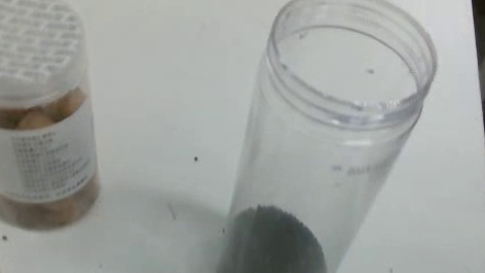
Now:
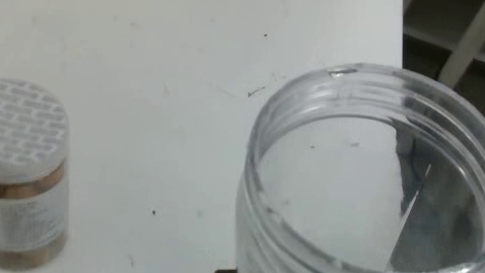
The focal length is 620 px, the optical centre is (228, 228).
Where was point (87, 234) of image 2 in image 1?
[122, 188]
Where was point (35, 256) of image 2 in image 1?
[62, 211]
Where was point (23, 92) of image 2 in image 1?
[30, 3]
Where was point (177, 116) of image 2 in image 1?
[219, 57]
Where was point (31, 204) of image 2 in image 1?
[48, 136]
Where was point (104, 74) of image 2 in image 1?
[134, 16]
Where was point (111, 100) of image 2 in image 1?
[143, 43]
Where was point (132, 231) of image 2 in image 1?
[173, 183]
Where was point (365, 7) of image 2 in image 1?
out of view
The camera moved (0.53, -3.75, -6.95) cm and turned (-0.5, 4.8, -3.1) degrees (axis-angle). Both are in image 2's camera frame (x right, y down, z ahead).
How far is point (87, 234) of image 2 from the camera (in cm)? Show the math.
In image 1: (122, 188)
Lens distortion: small
Without the rotation = (122, 188) rotated by (0.5, -4.8, 3.1) degrees = (70, 175)
Disparity in y = 175 - 234 = -59 px
Pixels from centre = 175 - 228 = -53 px
Depth = (focal length * move down - pixels from centre * move ahead) / disparity = (620 * (-3.75) - (-53) * (-6.95)) / (-59) = (-2325 - 368.35) / (-59) = -2693.35 / (-59) = 45.6 cm
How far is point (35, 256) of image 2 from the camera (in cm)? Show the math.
In image 1: (62, 211)
Lens distortion: small
Without the rotation = (62, 211) rotated by (0.5, -4.8, 3.1) degrees = (6, 194)
Disparity in y = 194 - 256 = -62 px
Pixels from centre = 194 - 228 = -34 px
Depth = (focal length * move down - pixels from centre * move ahead) / disparity = (620 * (-3.75) - (-34) * (-6.95)) / (-62) = (-2325 - 236.3) / (-62) = -2561.3 / (-62) = 41.3 cm
